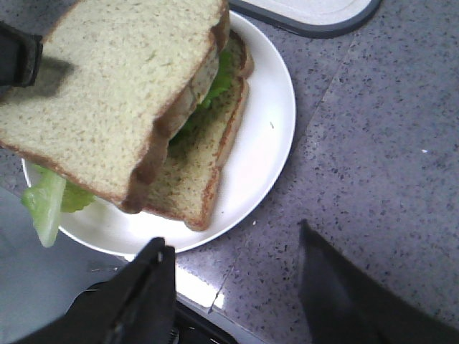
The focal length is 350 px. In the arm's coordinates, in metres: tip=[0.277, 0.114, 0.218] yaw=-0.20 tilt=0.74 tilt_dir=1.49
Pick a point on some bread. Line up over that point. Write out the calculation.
Bread: pixel (130, 66)
Spot straight below the gripper: (255, 280)
Offset right in the picture ≈ -0.058 m
Offset up in the picture ≈ 0.107 m
Picture right, in the arm's axes = (cos(yaw), sin(yaw)) = (cos(-0.20), sin(-0.20)) = (0.980, -0.199)
Picture up, in the arm's axes = (-sin(yaw), cos(yaw)) = (0.199, 0.980)
Move = offset right × picture right + offset up × picture up = -0.058 × (0.980, -0.199) + 0.107 × (0.199, 0.980) = (-0.036, 0.116) m
Target = tip + move = (0.277, 0.114) + (-0.036, 0.116) = (0.241, 0.230) m
Length of the move = √((-0.036)² + 0.116²) = 0.121 m
Lined up to begin with (within 0.02 m)? 0.121 ≥ 0.02, so no
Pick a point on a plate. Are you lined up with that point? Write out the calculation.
Plate: pixel (109, 231)
Spot straight below the gripper: (255, 280)
Offset right in the picture ≈ -0.093 m
Offset up in the picture ≈ 0.032 m
Picture right, in the arm's axes = (cos(yaw), sin(yaw)) = (cos(-0.20), sin(-0.20)) = (0.980, -0.199)
Picture up, in the arm's axes = (-sin(yaw), cos(yaw)) = (0.199, 0.980)
Move = offset right × picture right + offset up × picture up = -0.093 × (0.980, -0.199) + 0.032 × (0.199, 0.980) = (-0.085, 0.050) m
Target = tip + move = (0.277, 0.114) + (-0.085, 0.050) = (0.192, 0.164) m
Length of the move = √((-0.085)² + 0.050²) = 0.099 m
Lined up (within 0.02 m)? 0.099 ≥ 0.02, so no
